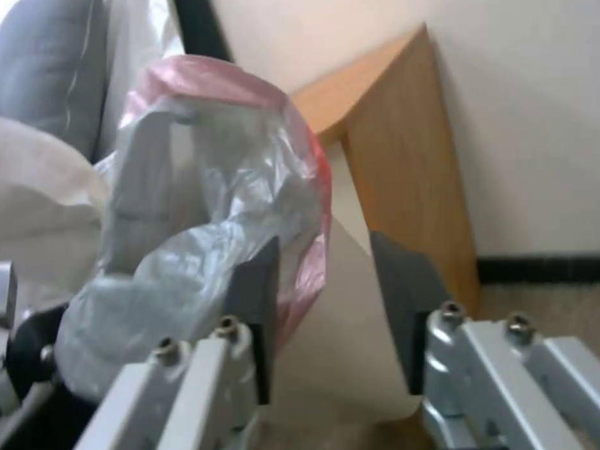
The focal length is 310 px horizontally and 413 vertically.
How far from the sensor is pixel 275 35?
2.395 feet

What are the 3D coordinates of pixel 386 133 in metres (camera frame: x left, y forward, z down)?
(-0.111, 0.405, -0.089)

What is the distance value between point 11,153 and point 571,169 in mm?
837

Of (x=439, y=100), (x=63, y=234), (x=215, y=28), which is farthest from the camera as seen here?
(x=215, y=28)

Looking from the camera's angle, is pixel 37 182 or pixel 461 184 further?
pixel 461 184

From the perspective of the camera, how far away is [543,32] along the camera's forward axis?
46.9 centimetres

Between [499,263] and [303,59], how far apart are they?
1.789 ft

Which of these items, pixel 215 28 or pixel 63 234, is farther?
pixel 215 28

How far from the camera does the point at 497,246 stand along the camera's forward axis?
0.66 metres

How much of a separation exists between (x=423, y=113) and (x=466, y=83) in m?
0.12

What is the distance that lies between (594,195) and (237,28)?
0.78m

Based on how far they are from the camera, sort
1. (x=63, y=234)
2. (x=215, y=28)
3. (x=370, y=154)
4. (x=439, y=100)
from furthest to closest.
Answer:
(x=215, y=28) → (x=439, y=100) → (x=63, y=234) → (x=370, y=154)

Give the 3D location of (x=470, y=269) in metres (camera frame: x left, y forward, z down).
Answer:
(-0.354, 0.649, 0.069)

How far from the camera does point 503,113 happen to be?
0.54 m

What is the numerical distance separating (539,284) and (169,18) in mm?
896

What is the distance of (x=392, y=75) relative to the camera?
42.7 centimetres

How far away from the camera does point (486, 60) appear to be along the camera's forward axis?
0.52 meters

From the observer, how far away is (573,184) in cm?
53.2

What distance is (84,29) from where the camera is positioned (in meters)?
0.64

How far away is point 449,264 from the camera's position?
21.96 inches

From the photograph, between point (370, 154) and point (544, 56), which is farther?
point (544, 56)

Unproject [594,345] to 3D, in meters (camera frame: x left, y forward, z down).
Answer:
(-0.476, 0.499, 0.146)

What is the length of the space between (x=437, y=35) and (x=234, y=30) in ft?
1.60
